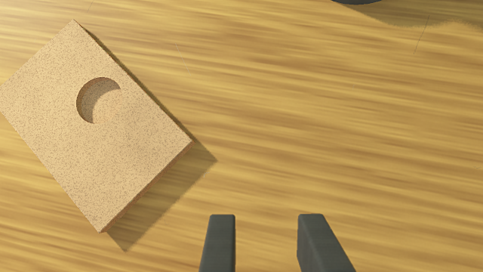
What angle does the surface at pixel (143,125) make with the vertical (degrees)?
90
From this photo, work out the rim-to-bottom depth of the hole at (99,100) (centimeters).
0.6
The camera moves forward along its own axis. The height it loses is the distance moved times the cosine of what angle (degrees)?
13
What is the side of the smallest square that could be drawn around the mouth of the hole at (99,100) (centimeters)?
3.4
